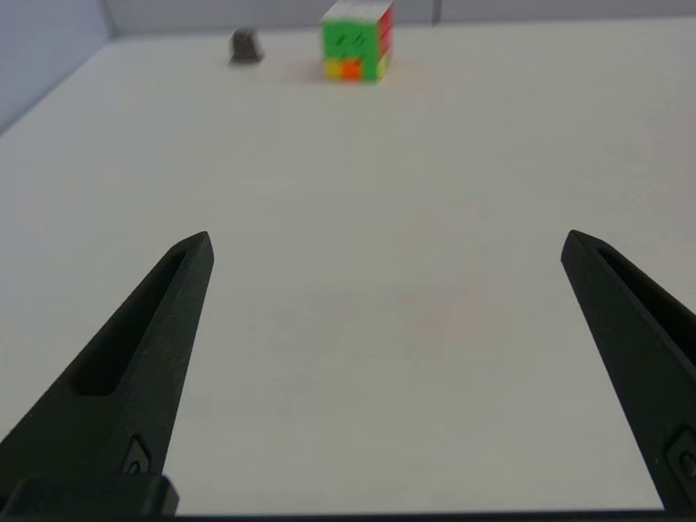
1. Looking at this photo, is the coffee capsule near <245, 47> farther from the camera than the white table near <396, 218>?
Yes
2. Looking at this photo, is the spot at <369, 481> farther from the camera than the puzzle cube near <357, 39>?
No
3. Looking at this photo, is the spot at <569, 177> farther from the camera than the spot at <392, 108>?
No
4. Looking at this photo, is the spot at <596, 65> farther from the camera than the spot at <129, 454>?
Yes
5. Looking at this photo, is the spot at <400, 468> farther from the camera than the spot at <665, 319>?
Yes
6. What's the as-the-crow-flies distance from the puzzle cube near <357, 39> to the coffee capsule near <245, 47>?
Approximately 133mm.
